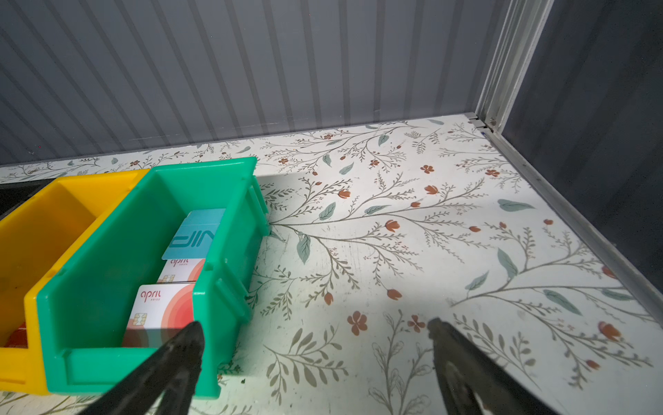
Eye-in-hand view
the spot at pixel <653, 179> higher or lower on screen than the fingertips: higher
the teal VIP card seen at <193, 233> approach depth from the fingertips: 14.9 cm
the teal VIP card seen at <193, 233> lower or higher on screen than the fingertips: higher
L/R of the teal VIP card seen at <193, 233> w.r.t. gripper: left
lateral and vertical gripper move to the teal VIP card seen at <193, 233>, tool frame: 14.0 cm to the left / 5.2 cm down
